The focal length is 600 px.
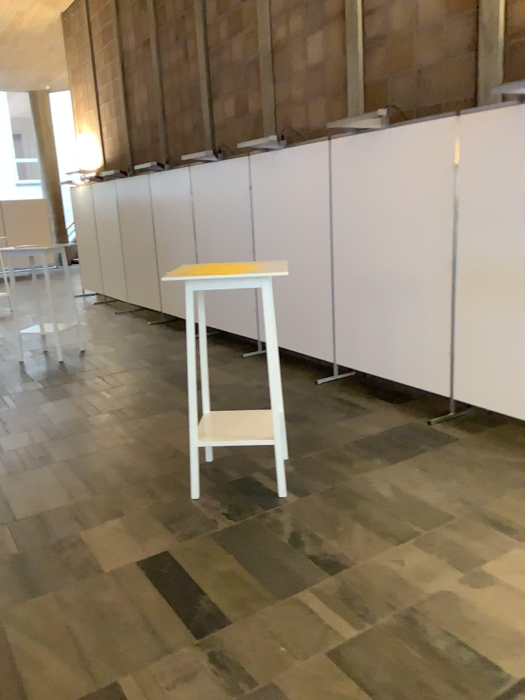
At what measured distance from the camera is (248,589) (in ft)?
7.78

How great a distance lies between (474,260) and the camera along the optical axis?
12.1ft

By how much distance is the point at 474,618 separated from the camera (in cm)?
214

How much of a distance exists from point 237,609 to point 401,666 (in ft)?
2.08

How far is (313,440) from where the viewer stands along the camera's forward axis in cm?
381

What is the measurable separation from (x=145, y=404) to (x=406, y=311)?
2091mm

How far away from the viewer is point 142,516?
297cm

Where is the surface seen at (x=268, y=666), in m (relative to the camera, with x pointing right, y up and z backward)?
(0.02, -1.04, -1.97)

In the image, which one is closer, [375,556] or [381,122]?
[375,556]

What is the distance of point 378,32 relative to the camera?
14.3 feet

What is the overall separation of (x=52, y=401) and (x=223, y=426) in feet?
7.28

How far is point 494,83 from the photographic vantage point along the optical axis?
356 centimetres

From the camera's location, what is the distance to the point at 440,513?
284cm

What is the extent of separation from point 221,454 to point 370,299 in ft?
5.67

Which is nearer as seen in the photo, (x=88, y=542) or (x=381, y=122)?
(x=88, y=542)

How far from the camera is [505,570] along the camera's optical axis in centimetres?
239

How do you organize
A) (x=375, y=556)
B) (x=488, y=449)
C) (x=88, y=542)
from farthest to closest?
(x=488, y=449)
(x=88, y=542)
(x=375, y=556)

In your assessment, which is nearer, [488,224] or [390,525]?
[390,525]

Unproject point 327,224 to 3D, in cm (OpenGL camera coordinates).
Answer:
(52, 101, -476)

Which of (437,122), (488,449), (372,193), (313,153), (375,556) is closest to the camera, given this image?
(375,556)

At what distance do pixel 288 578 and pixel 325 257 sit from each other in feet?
9.78

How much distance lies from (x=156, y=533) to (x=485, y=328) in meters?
2.31

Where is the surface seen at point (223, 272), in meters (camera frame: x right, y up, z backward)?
(-0.20, 0.40, -3.03)
